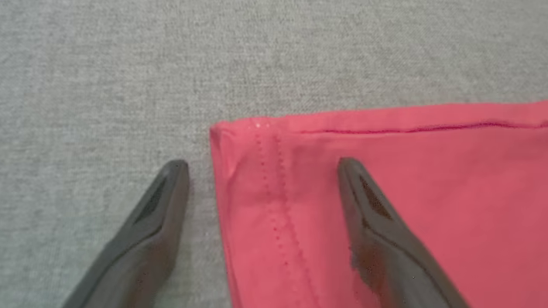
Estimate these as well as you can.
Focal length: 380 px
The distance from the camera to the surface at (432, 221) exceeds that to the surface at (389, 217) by 2.2 cm.
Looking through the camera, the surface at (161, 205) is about 8.5 cm away.
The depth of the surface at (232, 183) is 10.3 cm.
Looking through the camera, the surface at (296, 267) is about 9.2 cm away.
